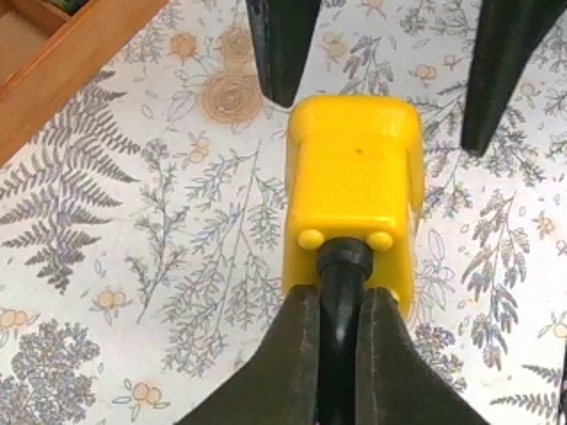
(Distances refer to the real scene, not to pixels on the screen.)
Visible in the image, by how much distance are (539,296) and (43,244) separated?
30.4cm

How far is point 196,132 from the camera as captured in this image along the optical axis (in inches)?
19.92

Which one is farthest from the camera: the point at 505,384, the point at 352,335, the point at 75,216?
the point at 75,216

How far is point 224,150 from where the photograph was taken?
499 millimetres

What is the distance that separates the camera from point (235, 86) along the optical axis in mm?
516

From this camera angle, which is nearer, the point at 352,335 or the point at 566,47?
the point at 352,335

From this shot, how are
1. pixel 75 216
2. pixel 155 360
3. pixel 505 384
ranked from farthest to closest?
pixel 75 216, pixel 155 360, pixel 505 384

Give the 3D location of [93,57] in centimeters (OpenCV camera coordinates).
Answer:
(-12.6, -10.4, 52.4)

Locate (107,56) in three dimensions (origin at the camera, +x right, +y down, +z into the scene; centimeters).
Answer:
(-11.9, -10.7, 53.4)

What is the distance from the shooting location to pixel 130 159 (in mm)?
505

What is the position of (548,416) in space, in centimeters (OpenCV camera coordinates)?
(14.6, 11.2, 41.0)

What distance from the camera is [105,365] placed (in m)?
0.455

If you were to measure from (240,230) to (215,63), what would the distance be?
124 millimetres

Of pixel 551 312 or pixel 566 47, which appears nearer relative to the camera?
pixel 551 312

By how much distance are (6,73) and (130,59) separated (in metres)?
0.086

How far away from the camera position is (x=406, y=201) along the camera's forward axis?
5.56 inches

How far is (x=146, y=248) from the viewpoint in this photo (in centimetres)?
47.9

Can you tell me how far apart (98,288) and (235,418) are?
0.404 metres

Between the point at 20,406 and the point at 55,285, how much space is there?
0.072 metres

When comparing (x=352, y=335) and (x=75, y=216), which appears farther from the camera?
(x=75, y=216)

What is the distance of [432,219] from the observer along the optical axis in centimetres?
46.3

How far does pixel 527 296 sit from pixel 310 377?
14.52 inches

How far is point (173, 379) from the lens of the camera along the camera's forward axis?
446 mm
